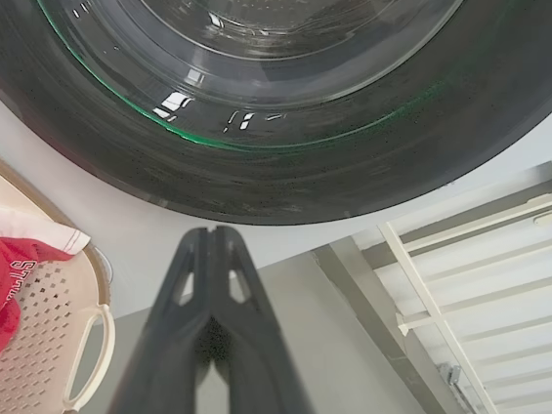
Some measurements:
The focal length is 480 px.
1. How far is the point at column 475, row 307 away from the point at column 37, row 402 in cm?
About 152.3 cm.
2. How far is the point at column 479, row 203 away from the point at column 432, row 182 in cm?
About 113.2 cm.
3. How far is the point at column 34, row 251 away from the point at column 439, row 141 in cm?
About 37.2 cm.
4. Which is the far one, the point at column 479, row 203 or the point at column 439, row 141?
The point at column 479, row 203.
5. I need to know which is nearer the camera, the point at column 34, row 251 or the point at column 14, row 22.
The point at column 14, row 22.
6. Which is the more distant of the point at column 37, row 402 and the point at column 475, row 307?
The point at column 475, row 307.
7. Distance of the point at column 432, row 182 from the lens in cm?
About 38.2 cm.
